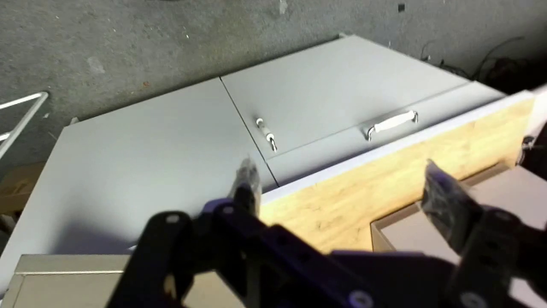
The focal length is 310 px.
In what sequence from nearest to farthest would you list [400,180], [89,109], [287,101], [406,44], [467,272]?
1. [467,272]
2. [400,180]
3. [287,101]
4. [89,109]
5. [406,44]

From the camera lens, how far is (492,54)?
1510 millimetres

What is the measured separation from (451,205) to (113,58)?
3.594 ft

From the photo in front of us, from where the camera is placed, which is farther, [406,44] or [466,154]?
[406,44]

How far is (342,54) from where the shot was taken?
40.51 inches

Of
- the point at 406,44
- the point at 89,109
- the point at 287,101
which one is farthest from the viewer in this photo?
the point at 406,44

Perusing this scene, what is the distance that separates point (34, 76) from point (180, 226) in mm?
1132

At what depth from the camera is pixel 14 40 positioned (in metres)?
0.896

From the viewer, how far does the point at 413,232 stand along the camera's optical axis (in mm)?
614

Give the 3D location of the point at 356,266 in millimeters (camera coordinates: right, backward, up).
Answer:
(23, -89, -32)

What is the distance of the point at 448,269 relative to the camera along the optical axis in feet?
0.288

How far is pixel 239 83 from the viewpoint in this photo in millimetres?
995

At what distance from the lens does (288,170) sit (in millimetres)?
625

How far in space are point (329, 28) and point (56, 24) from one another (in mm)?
882

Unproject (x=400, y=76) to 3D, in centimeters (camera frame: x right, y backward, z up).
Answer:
(33.7, -84.2, 21.0)

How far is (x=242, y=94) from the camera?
3.058 feet

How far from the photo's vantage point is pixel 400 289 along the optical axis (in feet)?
0.269

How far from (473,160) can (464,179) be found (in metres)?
0.048

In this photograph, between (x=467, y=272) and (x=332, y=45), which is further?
(x=332, y=45)

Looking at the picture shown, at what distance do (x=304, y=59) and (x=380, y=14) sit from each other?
1.372ft

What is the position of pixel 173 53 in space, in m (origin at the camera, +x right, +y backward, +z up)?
(-0.338, -1.044, 0.337)

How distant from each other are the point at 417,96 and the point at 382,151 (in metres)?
0.230

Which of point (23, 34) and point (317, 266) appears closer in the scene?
point (317, 266)
